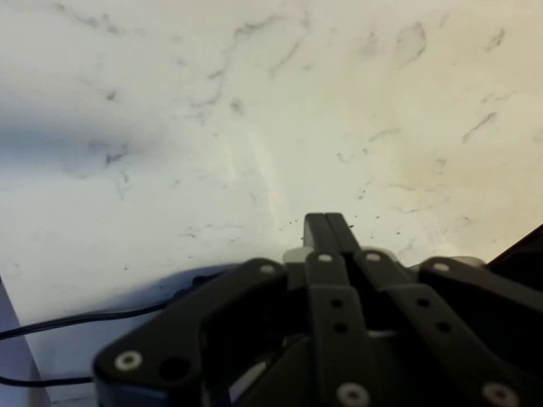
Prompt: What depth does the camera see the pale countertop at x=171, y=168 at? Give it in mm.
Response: 243 mm.

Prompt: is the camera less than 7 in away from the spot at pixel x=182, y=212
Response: No.

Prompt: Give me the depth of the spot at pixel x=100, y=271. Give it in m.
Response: 0.312 m.

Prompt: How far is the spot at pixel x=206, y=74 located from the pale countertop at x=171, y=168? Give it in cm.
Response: 6.7 cm.

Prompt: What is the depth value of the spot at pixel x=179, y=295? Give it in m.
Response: 0.363 m.

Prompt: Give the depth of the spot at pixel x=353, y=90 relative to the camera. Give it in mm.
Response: 228 mm.

